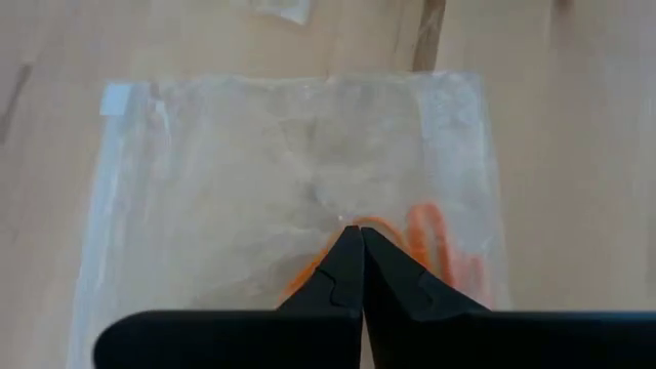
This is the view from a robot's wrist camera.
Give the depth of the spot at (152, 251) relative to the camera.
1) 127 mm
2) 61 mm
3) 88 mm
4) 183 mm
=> 1
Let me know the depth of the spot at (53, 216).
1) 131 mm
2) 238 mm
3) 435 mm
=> 1
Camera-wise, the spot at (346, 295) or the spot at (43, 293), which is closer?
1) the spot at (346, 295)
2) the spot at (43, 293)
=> 1
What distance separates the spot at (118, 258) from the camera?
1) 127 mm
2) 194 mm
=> 1
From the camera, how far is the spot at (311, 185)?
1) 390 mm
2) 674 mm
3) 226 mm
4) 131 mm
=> 4
